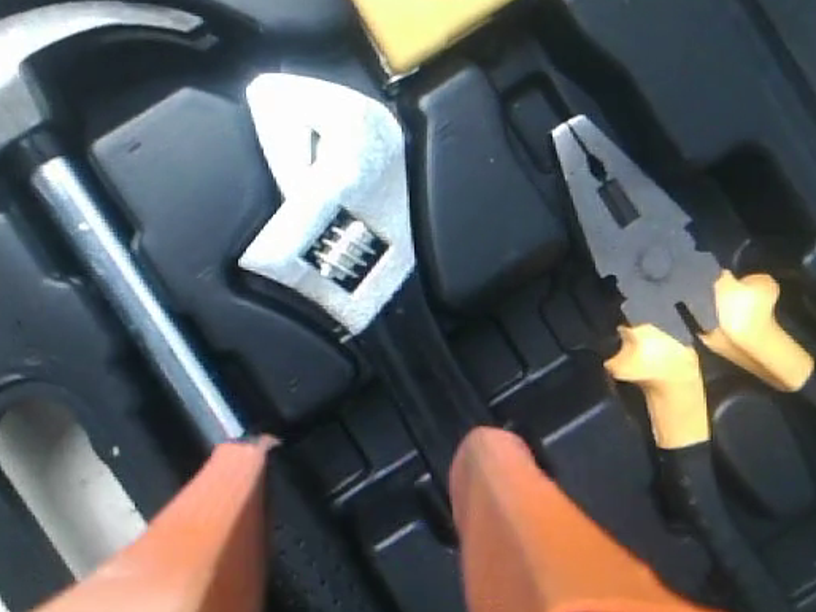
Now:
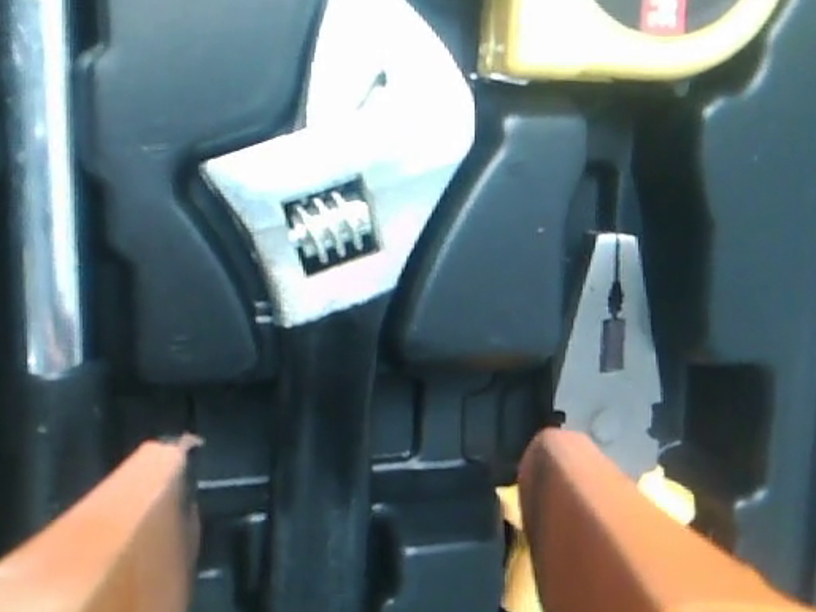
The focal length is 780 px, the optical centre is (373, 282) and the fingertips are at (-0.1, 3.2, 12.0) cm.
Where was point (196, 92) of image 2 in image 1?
[208, 222]
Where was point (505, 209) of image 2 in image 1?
[457, 161]
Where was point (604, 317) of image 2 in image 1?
[596, 186]
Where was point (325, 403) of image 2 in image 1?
[416, 372]
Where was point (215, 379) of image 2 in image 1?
[332, 396]
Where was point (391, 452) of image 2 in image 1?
[509, 378]
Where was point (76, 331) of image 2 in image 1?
[225, 413]
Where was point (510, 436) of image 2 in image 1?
[595, 315]
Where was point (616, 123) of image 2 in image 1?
[516, 43]
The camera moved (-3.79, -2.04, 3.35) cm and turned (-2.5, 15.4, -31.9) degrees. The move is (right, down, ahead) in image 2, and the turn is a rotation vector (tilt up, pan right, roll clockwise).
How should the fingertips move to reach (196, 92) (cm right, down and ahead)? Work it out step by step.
Same point in image 1: (208, 222)
Lens distortion: small
Without the rotation = (208, 222) rotated by (2.5, -15.4, 31.9) degrees = (54, 35)
Shift in x = 54 - 196 = -142 px
Pixels from centre = 54 - 373 = -319 px
Depth = (focal length * move right - pixels from centre * move ahead) / shift = (780 * (-3.79) - (-319) * 3.35) / (-142) = (-2956.2 - (-1068.65)) / (-142) = -1887.55 / (-142) = 13.3 cm
Right of the camera = (x - centre x) * depth / focal length = (196 - 373) * 13.3 / 780 = -3.0 cm
Down from the camera = (y - centre y) * depth / focal length = (92 - 282) * 13.3 / 780 = -3.2 cm
From the fingertips = (right, down, depth) - fingertips = (-3.0, -3.2, 13.3) - (-0.1, 3.2, 12.0) = (-2.9, -6.4, 1.3) cm
Between the fingers? no
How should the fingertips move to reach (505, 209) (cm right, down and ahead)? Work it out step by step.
Same point in image 1: (457, 161)
Lens distortion: small
Without the rotation = (457, 161) rotated by (2.5, -15.4, 31.9) degrees = (318, 134)
Shift in x = 318 - 505 = -187 px
Pixels from centre = 318 - 373 = -55 px
Depth = (focal length * move right - pixels from centre * move ahead) / shift = (780 * (-3.79) - (-55) * 3.35) / (-187) = (-2956.2 - (-184.25)) / (-187) = -2771.95 / (-187) = 14.8 cm
Right of the camera = (x - centre x) * depth / focal length = (505 - 373) * 14.8 / 780 = 2.5 cm
Down from the camera = (y - centre y) * depth / focal length = (209 - 282) * 14.8 / 780 = -1.4 cm
From the fingertips = (right, down, depth) - fingertips = (2.5, -1.4, 14.8) - (-0.1, 3.2, 12.0) = (2.6, -4.6, 2.8) cm
Between the fingers? no
